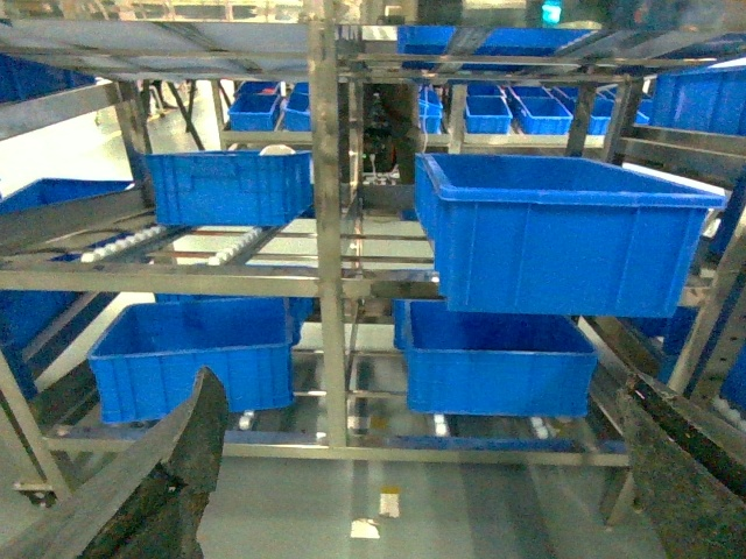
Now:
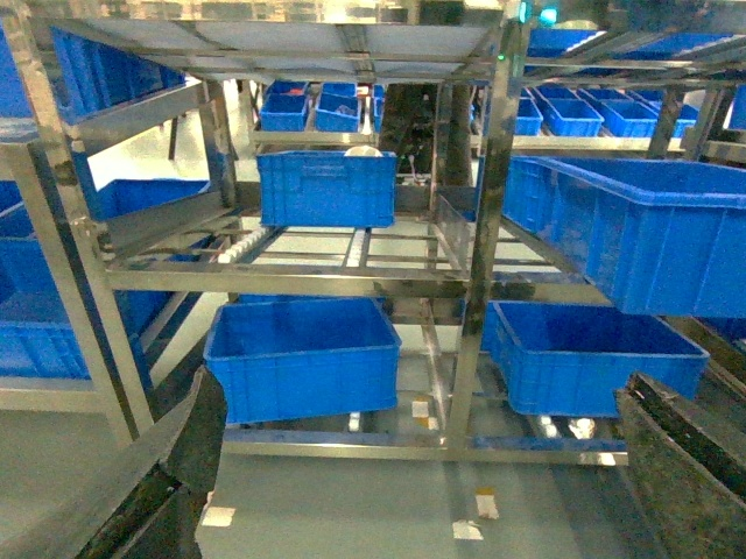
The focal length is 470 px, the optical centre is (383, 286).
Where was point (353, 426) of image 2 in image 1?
[244, 425]
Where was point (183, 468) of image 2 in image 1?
on the gripper
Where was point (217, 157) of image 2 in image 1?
[135, 157]
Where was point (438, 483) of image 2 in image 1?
[345, 482]
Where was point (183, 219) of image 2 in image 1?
[88, 218]
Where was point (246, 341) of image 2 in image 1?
[156, 340]
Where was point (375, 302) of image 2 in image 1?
[286, 301]
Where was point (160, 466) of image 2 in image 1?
on the gripper
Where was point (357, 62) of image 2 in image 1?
[237, 61]
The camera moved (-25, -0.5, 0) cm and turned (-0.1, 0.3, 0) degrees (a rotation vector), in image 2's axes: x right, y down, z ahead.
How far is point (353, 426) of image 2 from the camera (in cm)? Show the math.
Match in image 1: (244, 425)
Lens distortion: small
With the camera's turn undone = (244, 425) rotated by (0.1, -0.3, 0) degrees = (241, 424)
Disparity in x = 241 − 353 = -112 px
Pixels from centre = 241 − 383 = -142 px
Depth = (focal length × move right − pixels from centre × move ahead) ÷ disparity = (470 × (-25) − (-142) × 0) ÷ (-112) = (-11750 − 0) ÷ (-112) = -11750 ÷ (-112) = 104.9 cm
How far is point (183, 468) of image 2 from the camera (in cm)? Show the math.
Match in image 1: it moves with the camera, so can't triangulate
Depth by eye ≈ 7.9 cm
